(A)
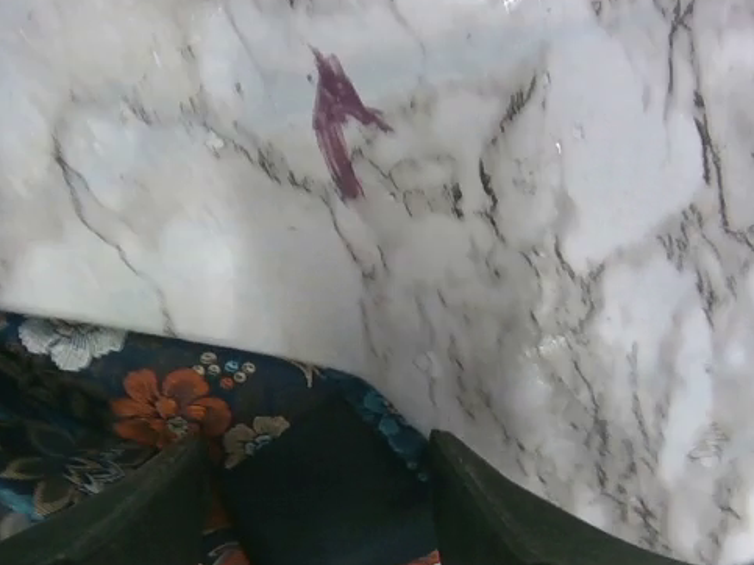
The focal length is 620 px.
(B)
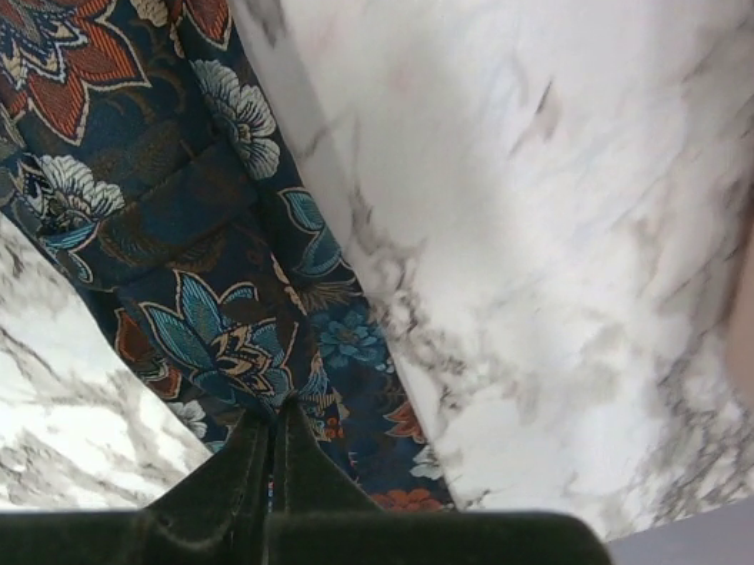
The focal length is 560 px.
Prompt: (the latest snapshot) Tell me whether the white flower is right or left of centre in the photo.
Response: Left

